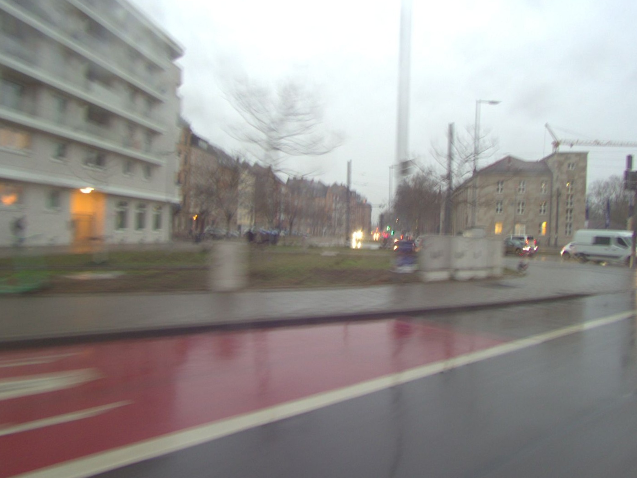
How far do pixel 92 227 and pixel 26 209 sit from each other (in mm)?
7389

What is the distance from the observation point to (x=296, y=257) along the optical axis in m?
24.0

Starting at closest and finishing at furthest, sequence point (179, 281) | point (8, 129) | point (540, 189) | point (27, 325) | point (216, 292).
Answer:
point (27, 325) < point (216, 292) < point (179, 281) < point (8, 129) < point (540, 189)

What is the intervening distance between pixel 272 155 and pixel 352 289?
4224 millimetres

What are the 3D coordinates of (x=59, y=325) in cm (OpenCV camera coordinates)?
(-390, 125, 679)

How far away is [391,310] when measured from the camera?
9.15m

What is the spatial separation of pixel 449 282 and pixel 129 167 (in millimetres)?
31007

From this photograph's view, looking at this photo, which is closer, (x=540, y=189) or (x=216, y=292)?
(x=216, y=292)

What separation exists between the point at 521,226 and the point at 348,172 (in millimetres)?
44900

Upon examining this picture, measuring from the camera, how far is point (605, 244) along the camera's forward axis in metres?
34.1

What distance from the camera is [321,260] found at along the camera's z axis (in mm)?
22061

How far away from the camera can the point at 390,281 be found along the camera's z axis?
511 inches

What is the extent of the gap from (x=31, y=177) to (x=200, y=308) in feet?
78.2

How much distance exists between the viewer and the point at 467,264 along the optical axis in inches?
595

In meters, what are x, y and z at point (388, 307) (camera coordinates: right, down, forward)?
(1.43, 1.35, 9.34)

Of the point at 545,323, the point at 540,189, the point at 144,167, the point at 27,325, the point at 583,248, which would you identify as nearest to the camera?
the point at 27,325

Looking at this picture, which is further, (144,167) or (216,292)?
(144,167)

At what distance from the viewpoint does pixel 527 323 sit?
845 centimetres

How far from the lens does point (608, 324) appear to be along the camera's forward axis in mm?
8332

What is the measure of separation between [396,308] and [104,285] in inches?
265

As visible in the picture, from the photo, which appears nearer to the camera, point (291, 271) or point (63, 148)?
point (291, 271)

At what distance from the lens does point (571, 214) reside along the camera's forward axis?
252 ft

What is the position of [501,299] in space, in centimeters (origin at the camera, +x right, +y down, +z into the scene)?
(434, 139, 1079)
